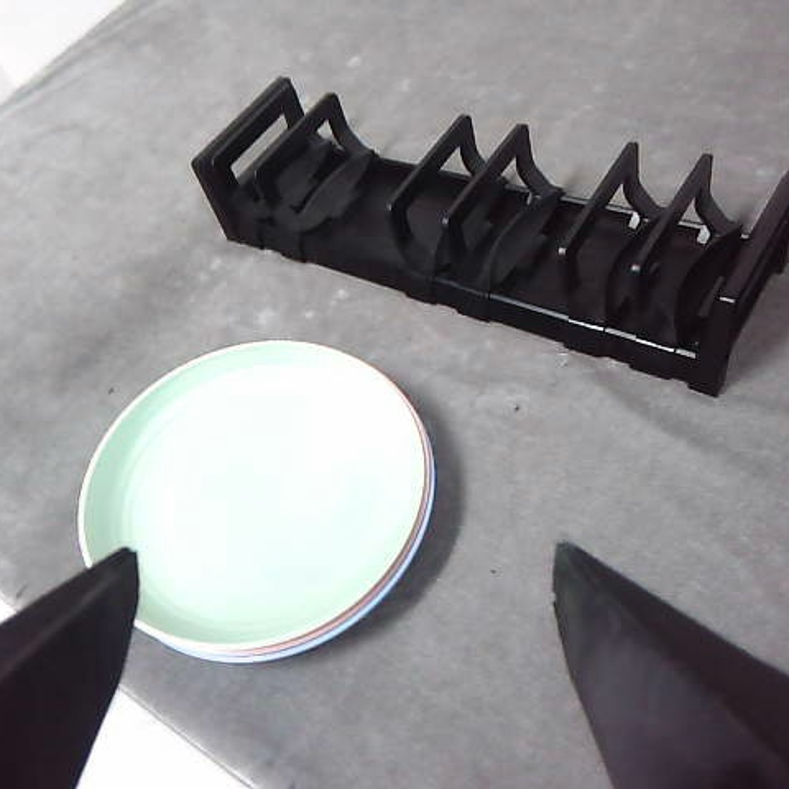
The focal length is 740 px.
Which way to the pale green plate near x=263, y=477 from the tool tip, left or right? left
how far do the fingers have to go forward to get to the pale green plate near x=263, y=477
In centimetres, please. 31.1 cm
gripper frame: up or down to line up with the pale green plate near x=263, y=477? down
